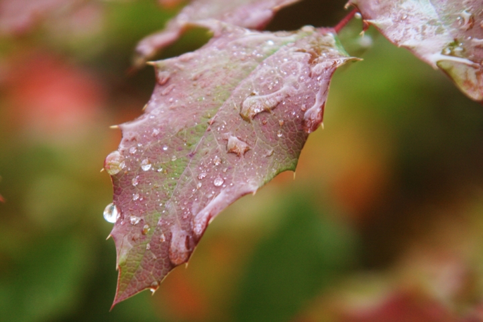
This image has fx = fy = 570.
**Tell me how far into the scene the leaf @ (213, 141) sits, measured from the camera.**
4.0 in

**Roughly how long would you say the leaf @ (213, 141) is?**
2.4 in

